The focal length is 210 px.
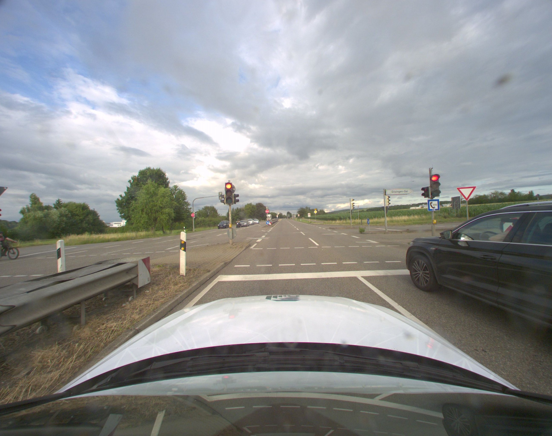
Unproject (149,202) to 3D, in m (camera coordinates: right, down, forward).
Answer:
(-20.03, -2.22, 31.78)

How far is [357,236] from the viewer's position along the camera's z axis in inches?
636

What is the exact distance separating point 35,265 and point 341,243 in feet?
49.1

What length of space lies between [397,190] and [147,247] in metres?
20.5

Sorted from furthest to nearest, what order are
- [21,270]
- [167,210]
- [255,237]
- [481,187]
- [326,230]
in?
1. [167,210]
2. [326,230]
3. [255,237]
4. [481,187]
5. [21,270]

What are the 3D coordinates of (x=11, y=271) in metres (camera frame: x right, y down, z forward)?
(-10.54, 2.13, 8.11)

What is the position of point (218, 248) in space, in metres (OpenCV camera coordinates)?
(-3.05, 1.54, 10.22)

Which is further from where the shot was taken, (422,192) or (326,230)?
(326,230)

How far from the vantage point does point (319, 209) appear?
152ft

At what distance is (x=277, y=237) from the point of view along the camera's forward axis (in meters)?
16.4

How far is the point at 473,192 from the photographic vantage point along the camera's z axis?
35.5ft

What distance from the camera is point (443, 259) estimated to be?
12.1 feet

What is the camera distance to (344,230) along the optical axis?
22.7 meters

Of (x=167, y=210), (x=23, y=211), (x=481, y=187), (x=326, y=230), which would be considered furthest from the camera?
(x=23, y=211)

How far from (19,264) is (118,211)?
28338 mm

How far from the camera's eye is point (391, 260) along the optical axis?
7.09 metres

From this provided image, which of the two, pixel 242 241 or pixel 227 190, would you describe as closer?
pixel 227 190

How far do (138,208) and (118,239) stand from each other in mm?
9074

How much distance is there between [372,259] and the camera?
7.29m

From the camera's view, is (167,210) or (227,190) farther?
(167,210)

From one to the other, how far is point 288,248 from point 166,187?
123 ft

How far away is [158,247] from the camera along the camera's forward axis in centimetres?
1323

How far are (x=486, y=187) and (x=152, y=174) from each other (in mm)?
42913
